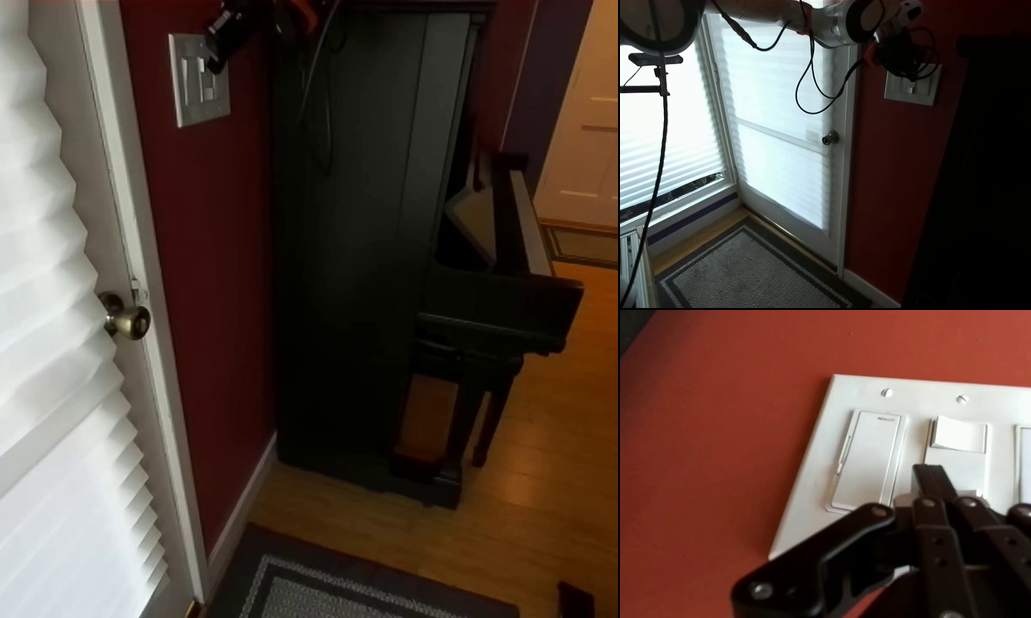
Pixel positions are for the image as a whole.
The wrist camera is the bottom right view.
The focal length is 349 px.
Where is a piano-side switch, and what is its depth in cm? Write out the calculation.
Location: (866, 461)
Opposite edges: (839, 457), (897, 469)
Span in the image = sqrt((897 - 839)^2 + (469 - 457)^2) = 59 px
True span ≈ 3.1 cm
Depth = focal length * true span / span in the image = 349 * 3.1 / 59 = 18.3 cm
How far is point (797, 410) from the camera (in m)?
0.22
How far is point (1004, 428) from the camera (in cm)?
17.8
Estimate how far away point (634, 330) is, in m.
0.24
